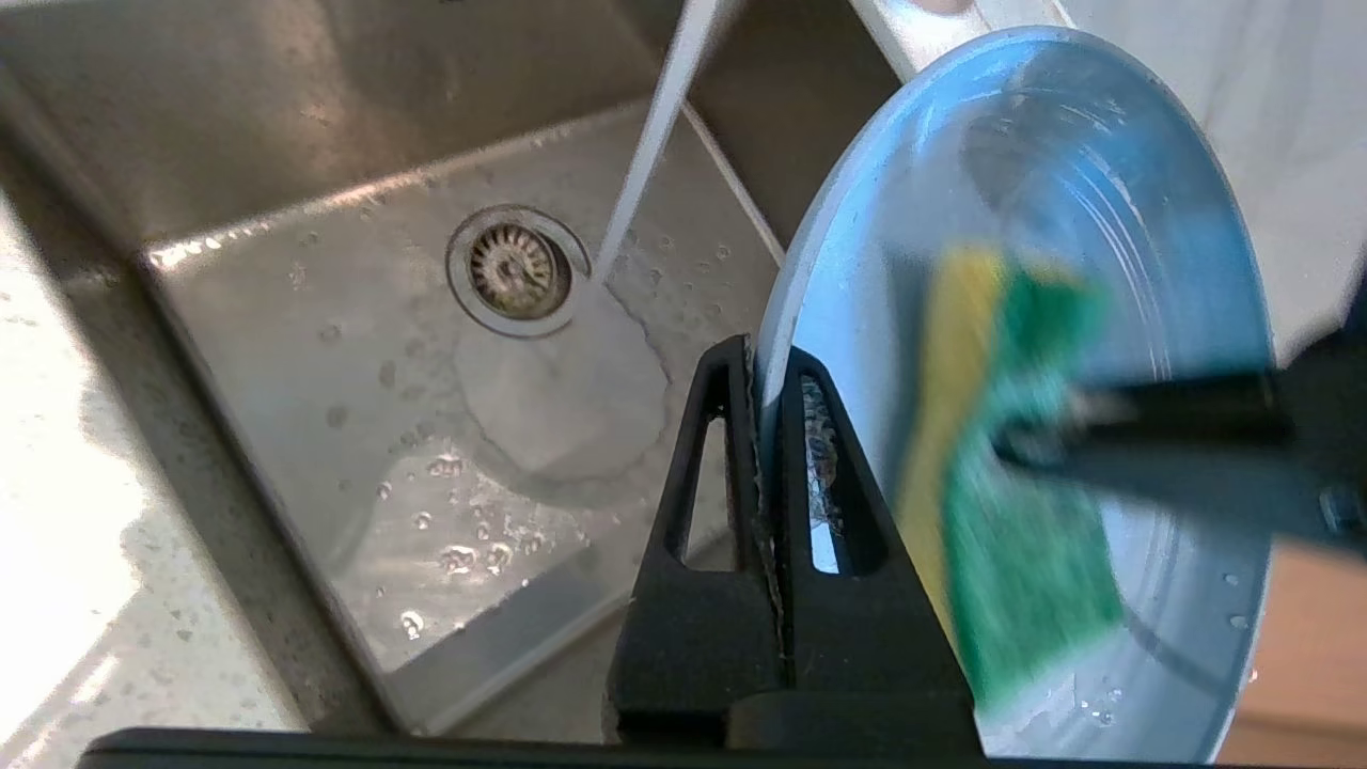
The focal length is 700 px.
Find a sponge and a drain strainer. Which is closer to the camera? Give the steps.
Sponge: at (999, 527), depth ≈ 18.2 cm
Drain strainer: at (515, 252), depth ≈ 55.0 cm
Comparison: 18.2 < 55.0
Answer: sponge
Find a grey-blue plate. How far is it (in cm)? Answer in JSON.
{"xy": [1032, 151], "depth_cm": 17.7}
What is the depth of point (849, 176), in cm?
12.8
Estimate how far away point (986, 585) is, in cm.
18.0
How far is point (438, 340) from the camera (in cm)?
50.8
